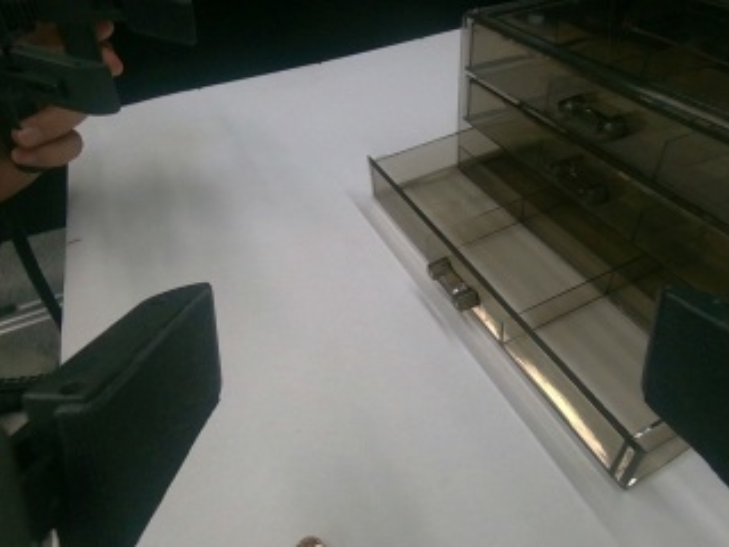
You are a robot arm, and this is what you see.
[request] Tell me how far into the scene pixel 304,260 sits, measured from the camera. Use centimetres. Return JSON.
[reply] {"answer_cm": 29.9}
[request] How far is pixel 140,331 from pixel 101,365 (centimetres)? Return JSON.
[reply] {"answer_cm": 0.9}
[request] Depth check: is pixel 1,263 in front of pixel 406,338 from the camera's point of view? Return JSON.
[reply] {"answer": false}
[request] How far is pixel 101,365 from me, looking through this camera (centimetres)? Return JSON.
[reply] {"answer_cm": 6.5}
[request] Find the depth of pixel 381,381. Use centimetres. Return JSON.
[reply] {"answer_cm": 23.1}
